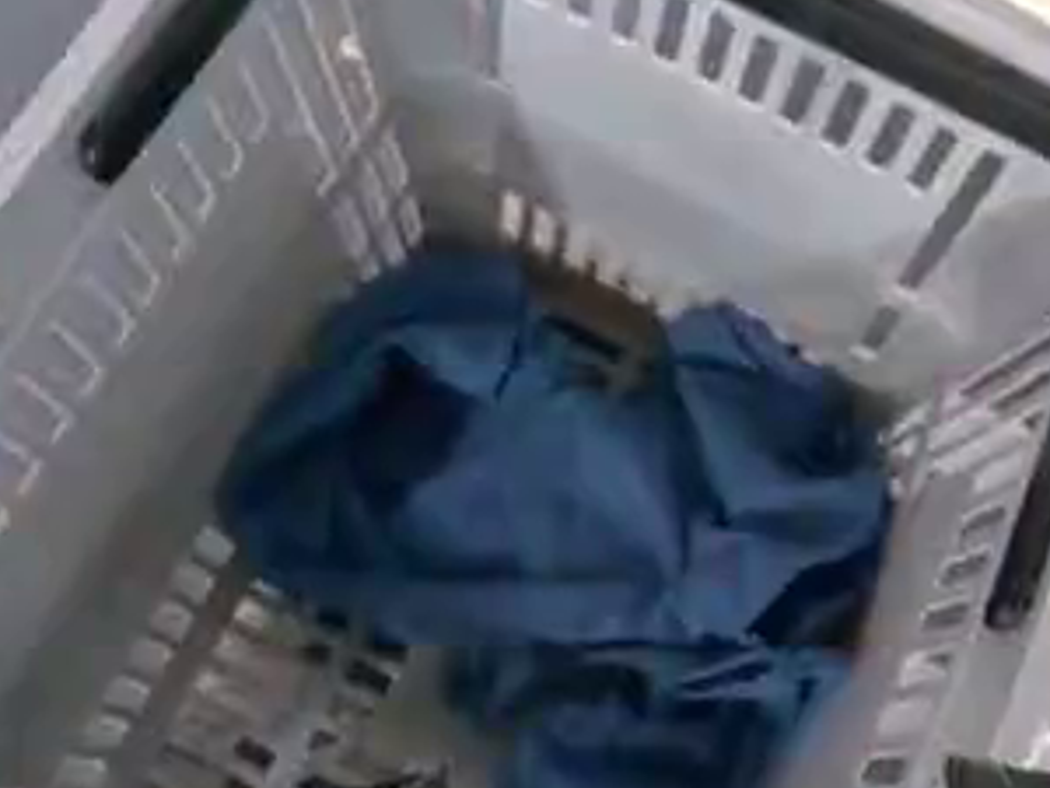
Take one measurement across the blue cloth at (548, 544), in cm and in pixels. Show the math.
True size ≈ 19.7 cm
Opposite edges: (448, 683), (721, 306)
Apparent size = √((721 − 448)² + (683 − 306)²) = 465 px
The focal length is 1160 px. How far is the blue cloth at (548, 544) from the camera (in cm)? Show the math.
Distance = focal length × true size / apparent size = 1160 × 19.7 / 465 = 49.1 cm
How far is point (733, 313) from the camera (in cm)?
49.6
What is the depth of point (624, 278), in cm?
52.1
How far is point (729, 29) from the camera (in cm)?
37.2
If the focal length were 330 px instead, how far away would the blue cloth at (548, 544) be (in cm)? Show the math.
Distance = focal length × true size / apparent size = 330 × 19.7 / 465 = 14.0 cm
